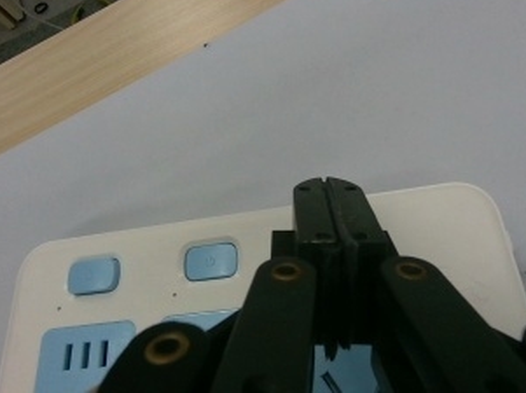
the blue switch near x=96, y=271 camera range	5 in.
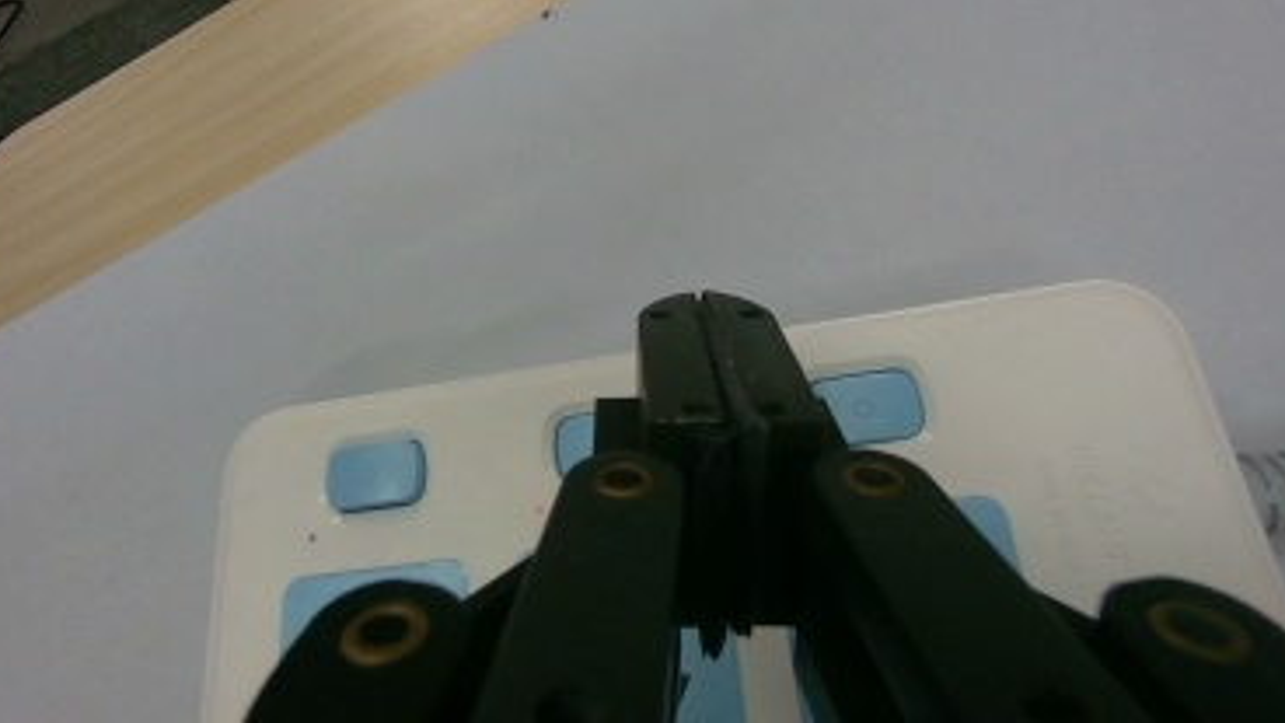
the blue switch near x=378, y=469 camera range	5 in.
